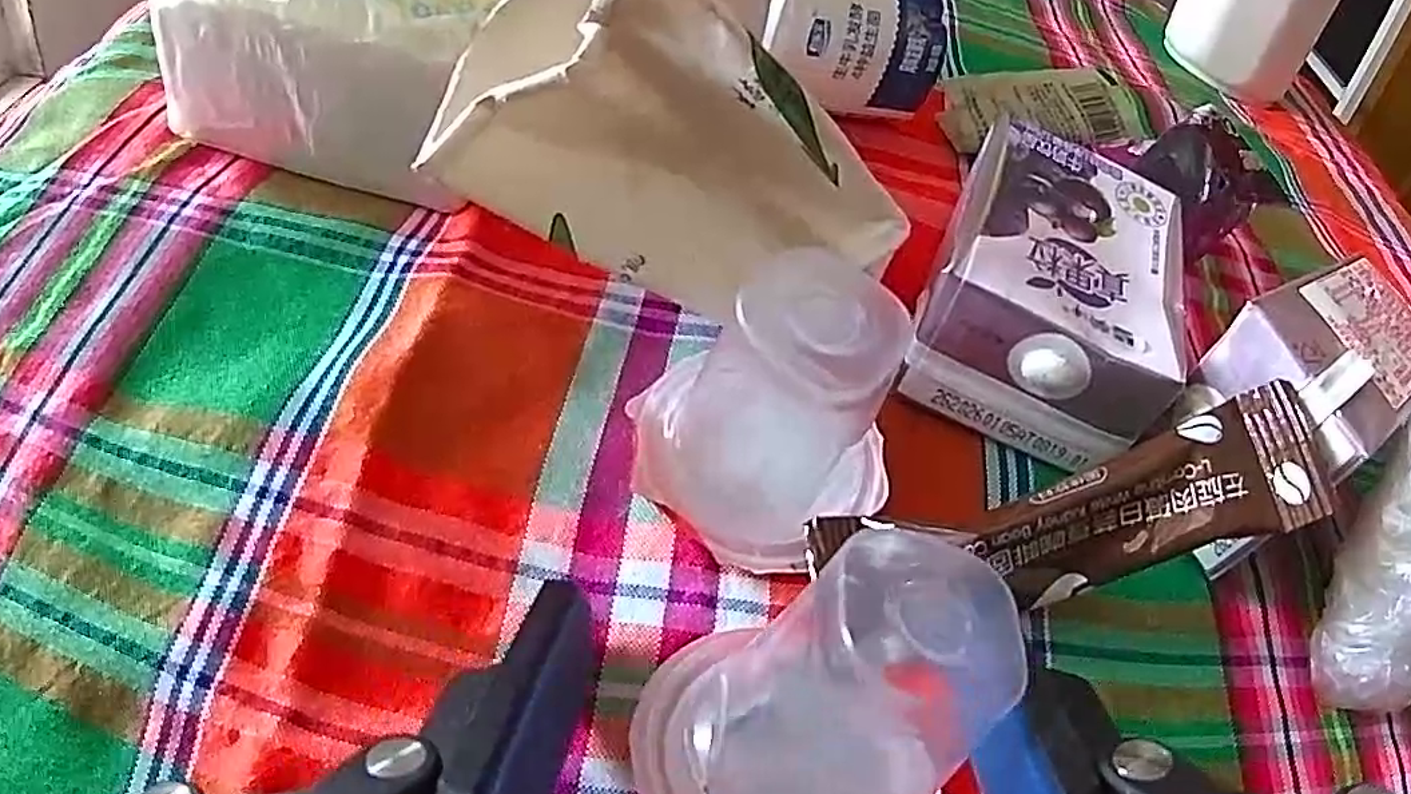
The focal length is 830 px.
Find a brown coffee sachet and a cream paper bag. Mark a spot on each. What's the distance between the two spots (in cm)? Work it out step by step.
Brown coffee sachet: at (1152, 504), depth ~ 12.3 cm
Cream paper bag: at (644, 137), depth ~ 14.5 cm
Difference across the image ~ 10.7 cm
Depth difference = 14.5 - 12.3 = 2.2 cm
Straight-line distance = sqrt(difference across the image**2 + depth difference**2) = sqrt(10.7**2 + 2.2**2) = 10.9 cm
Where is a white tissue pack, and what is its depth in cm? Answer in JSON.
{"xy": [350, 16], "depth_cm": 14.1}
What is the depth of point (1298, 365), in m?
0.123
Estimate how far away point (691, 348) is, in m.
0.164
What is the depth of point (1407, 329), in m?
0.144
